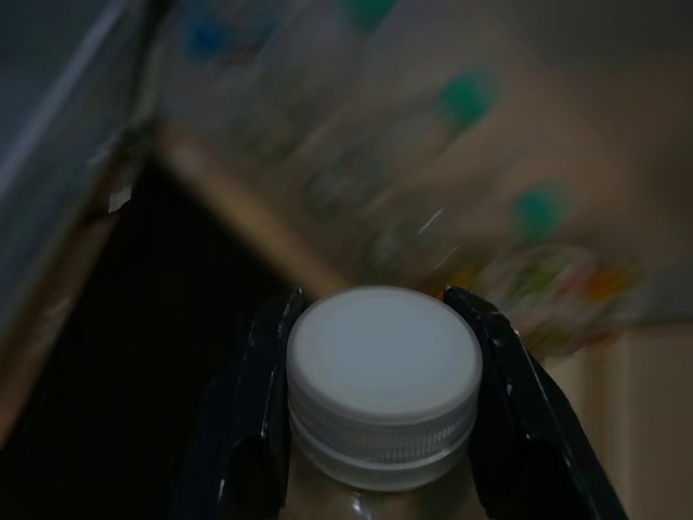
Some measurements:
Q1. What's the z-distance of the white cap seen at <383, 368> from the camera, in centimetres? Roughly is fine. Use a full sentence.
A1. From the viewpoint of this photo, the white cap seen at <383, 368> is 7 centimetres away.

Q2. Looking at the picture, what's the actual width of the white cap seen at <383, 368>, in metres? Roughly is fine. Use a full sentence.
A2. A gripper closing on the white cap seen at <383, 368> needs an opening of about 0.03 metres.

